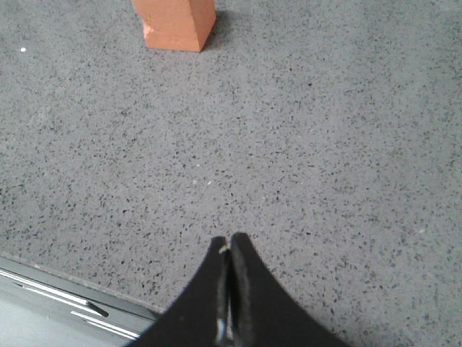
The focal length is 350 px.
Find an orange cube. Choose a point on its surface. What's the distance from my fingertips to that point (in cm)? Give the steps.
Where the fingertips would meet: pixel (237, 262), depth ≈ 11.7 cm
Orange cube: pixel (175, 24), depth ≈ 34.4 cm
Ahead = object depth - fingertip depth = 34.4 - 11.7 = 22.7 cm
Right of the fingertips ≈ -5.4 cm
Down from the fingertips ≈ -16.7 cm
Distance = √(ahead² + right² + down²) = √(22.7² + (-5.4)² + (-16.7)²) = 28.7 cm
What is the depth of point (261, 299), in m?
0.076
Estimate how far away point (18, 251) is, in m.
0.250
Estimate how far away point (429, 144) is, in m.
0.268
